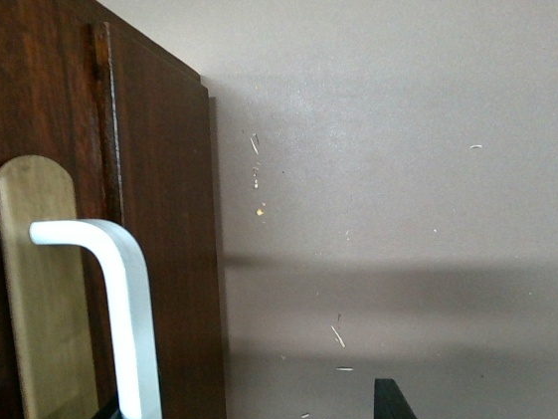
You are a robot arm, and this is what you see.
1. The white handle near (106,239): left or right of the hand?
Left
